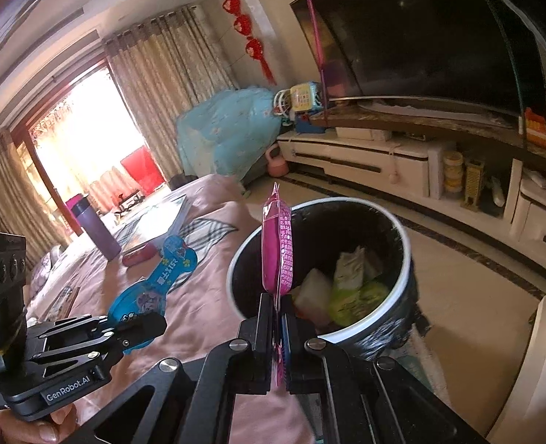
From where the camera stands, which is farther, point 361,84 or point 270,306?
point 361,84

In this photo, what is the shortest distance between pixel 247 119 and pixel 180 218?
137.9 cm

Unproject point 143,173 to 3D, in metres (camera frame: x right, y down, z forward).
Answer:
(-2.154, -0.854, 3.301)

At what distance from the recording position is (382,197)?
108.0 centimetres

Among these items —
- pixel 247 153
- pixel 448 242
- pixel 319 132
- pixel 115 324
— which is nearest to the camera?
pixel 115 324

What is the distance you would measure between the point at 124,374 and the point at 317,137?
139.8 cm

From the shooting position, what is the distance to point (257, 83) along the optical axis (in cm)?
199.9

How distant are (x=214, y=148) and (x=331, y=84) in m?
0.963

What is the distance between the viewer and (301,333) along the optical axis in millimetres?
85

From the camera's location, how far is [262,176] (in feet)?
6.157

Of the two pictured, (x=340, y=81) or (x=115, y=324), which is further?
(x=340, y=81)

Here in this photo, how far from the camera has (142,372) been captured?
0.198m

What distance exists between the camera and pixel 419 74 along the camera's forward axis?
681 mm

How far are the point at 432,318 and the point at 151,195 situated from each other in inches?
151.04

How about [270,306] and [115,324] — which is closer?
[270,306]

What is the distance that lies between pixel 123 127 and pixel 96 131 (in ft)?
1.509

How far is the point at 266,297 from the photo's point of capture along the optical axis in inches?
4.28

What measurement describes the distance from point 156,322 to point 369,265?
0.249 m

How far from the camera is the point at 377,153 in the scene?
92.9cm

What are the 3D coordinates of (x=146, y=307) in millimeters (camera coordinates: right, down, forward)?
(-96, 62, 142)

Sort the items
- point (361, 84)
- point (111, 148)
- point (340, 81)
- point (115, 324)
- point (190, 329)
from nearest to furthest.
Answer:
point (115, 324)
point (190, 329)
point (361, 84)
point (340, 81)
point (111, 148)

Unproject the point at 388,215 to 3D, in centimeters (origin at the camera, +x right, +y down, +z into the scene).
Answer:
(12.8, -0.9, 23.0)

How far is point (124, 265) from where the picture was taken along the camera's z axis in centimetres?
42.8
